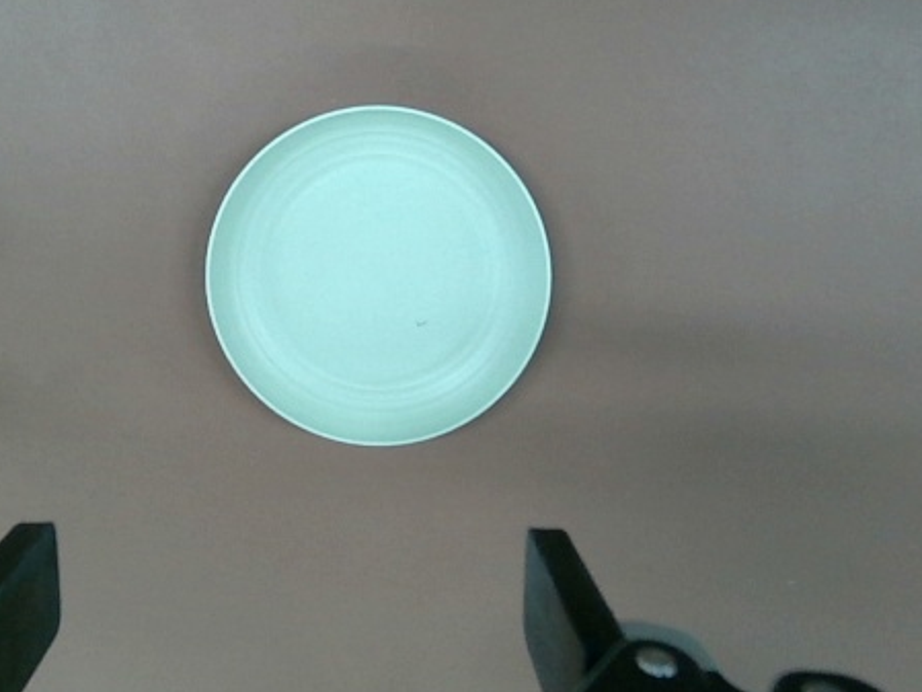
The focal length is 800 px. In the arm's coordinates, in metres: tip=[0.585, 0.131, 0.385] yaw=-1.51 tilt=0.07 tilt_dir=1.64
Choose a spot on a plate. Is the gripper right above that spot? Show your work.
Plate: pixel (380, 263)
Going straight down, the gripper lands at: (369, 277)
Offset right in the image ≈ 0.008 m
Offset up in the image ≈ 0.009 m
Image right, in the arm's axes = (cos(yaw), sin(yaw)) = (cos(-1.51), sin(-1.51)) = (0.061, -0.998)
Image up, in the arm's axes = (-sin(yaw), cos(yaw)) = (0.998, 0.061)
Move = offset right · image right + offset up · image up = 0.008 · (0.061, -0.998) + 0.009 · (0.998, 0.061) = (0.009, -0.007) m
Goal = tip + move = (0.585, 0.131) + (0.009, -0.007) = (0.594, 0.124) m
Distance to move = √(0.009² + (-0.007)²) = 0.011 m
Lined up (within 0.02 m)? 0.011 < 0.02, so yes
